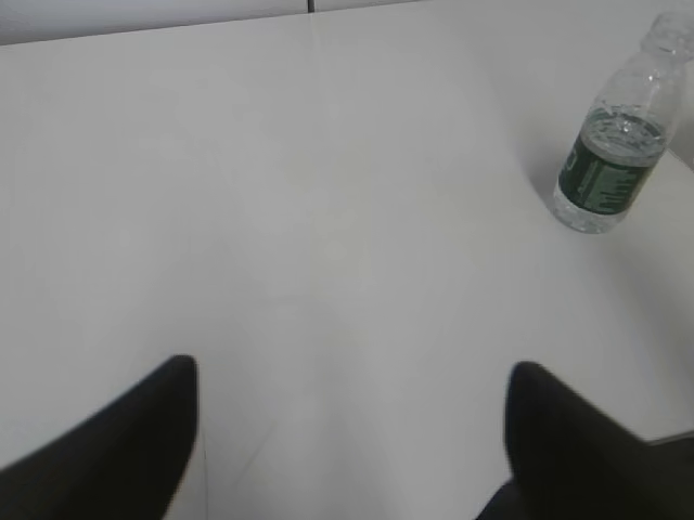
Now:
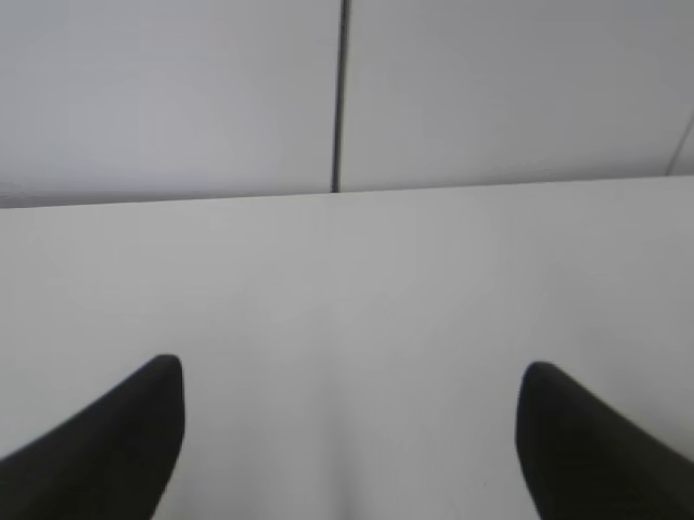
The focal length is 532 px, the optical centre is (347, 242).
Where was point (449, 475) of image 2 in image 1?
[411, 178]
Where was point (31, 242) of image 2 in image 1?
[91, 58]
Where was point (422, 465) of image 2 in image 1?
[393, 174]
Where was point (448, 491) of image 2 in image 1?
[410, 186]
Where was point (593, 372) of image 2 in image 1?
[516, 119]
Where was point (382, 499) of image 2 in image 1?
[367, 192]
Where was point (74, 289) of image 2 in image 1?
[134, 88]
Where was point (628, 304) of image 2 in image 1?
[551, 76]
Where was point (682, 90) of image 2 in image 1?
out of view
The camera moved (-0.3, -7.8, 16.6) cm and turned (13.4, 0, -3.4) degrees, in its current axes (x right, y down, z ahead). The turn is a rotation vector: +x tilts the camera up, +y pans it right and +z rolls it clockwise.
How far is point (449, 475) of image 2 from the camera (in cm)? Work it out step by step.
In image 1: (411, 178)
Lens distortion: small
Corrected for the turn = (411, 178) rotated by (-13.4, 0, 3.4) degrees = (411, 307)
Parallax in y = 307 - 475 = -168 px
Pixels from centre = 307 - 242 = 65 px
Depth = (focal length * move down - pixels from centre * move ahead) / parallax = (532 * (-7.8) - 65 * 16.6) / (-168) = (-4149.6 - 1079) / (-168) = -5228.6 / (-168) = 31.1 cm
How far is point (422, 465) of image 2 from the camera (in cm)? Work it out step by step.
In image 1: (393, 174)
Lens distortion: small
Corrected for the turn = (393, 174) rotated by (-13.4, 0, 3.4) degrees = (393, 302)
Parallax in y = 302 - 465 = -163 px
Pixels from centre = 302 - 242 = 60 px
Depth = (focal length * move down - pixels from centre * move ahead) / parallax = (532 * (-7.8) - 60 * 16.6) / (-163) = (-4149.6 - 996) / (-163) = -5145.6 / (-163) = 31.6 cm
